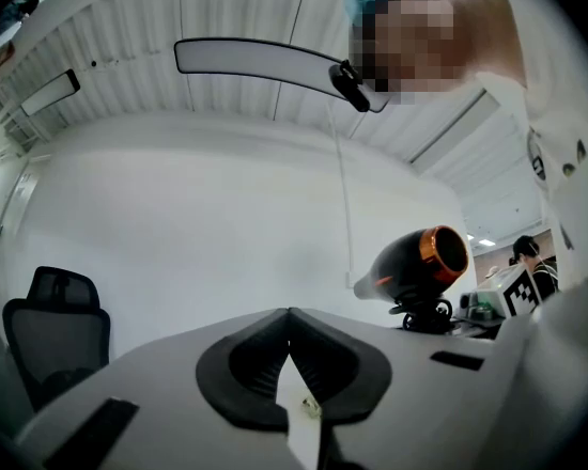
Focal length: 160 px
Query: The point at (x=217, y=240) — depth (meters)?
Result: about 0.827 m
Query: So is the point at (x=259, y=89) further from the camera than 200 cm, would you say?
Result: no
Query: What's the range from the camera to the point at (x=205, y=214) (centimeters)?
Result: about 85.8 cm
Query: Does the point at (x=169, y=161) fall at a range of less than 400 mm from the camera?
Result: no
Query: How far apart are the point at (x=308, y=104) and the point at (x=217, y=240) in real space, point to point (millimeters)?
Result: about 1256 mm
